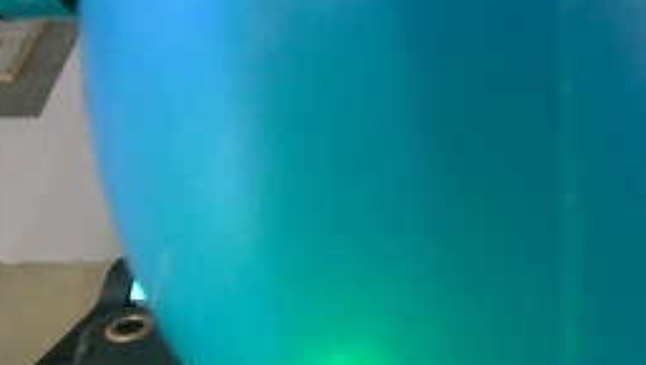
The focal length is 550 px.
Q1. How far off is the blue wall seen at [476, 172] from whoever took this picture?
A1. I'd say 50 mm.

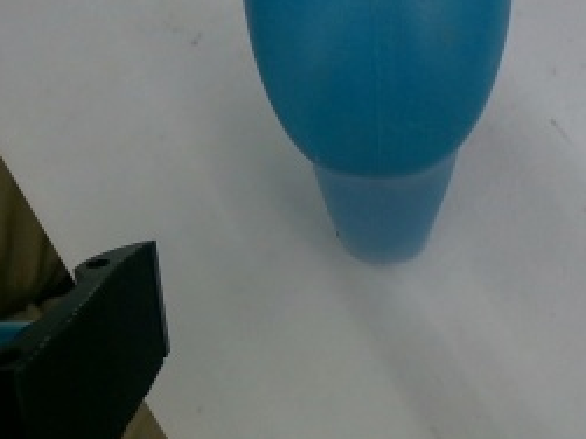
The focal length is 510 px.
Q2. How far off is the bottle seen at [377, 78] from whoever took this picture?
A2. I'd say 88 mm.

